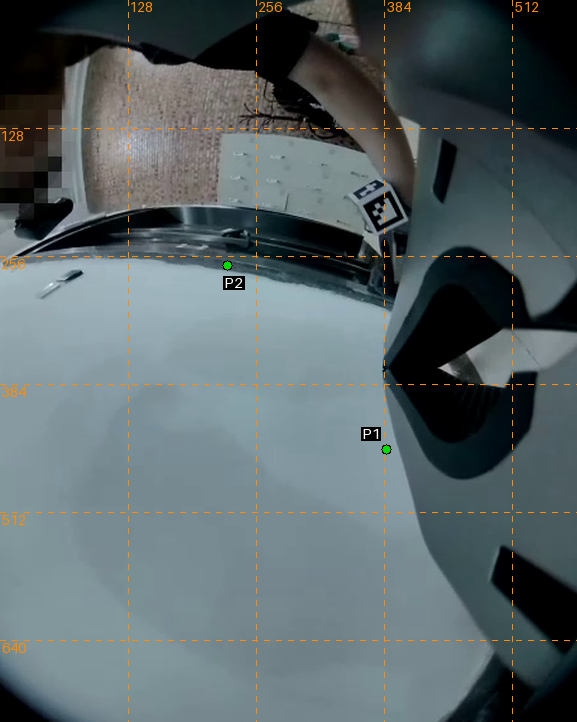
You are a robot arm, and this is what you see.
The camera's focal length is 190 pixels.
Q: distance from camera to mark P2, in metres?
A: 0.508 metres
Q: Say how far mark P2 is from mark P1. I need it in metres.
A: 0.576 metres
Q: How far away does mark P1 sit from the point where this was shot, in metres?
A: 0.229 metres
